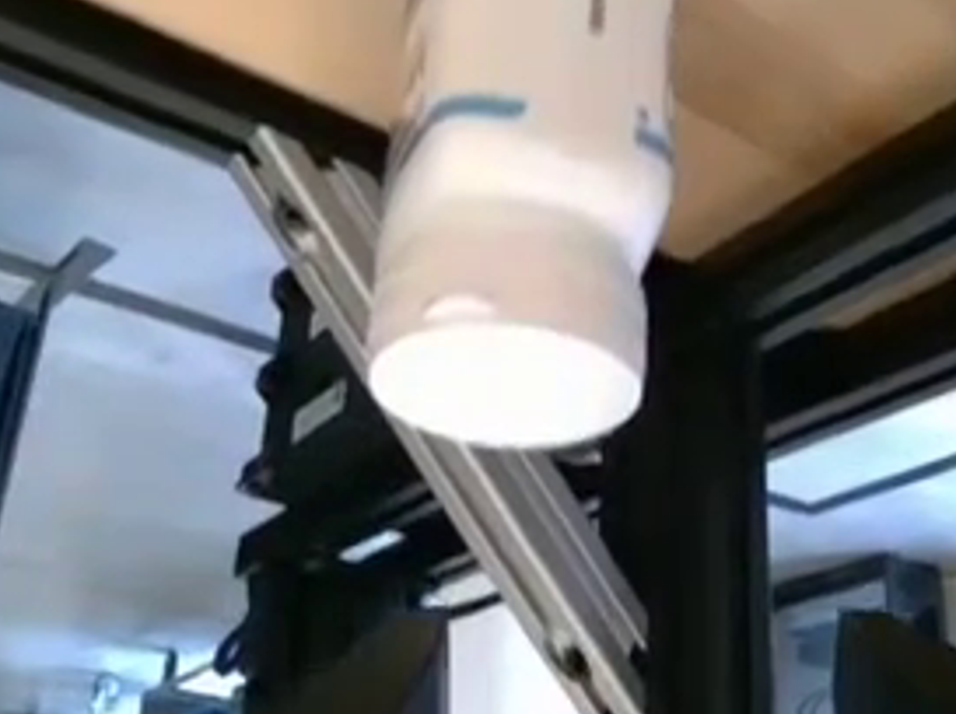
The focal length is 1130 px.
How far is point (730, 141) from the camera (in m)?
0.236
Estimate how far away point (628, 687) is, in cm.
23.5
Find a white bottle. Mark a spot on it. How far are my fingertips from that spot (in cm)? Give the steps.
Where the fingertips would meet: pixel (662, 646), depth ≈ 10.9 cm
White bottle: pixel (530, 173), depth ≈ 14.9 cm
Ahead = object depth - fingertip depth = 14.9 - 10.9 = 4.0 cm
Right of the fingertips ≈ -1.4 cm
Down from the fingertips ≈ -5.6 cm
Total distance = √(ahead² + right² + down²) = √(4.0² + (-1.4)² + (-5.6)²) = 7.0 cm
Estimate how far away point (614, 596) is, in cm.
24.1
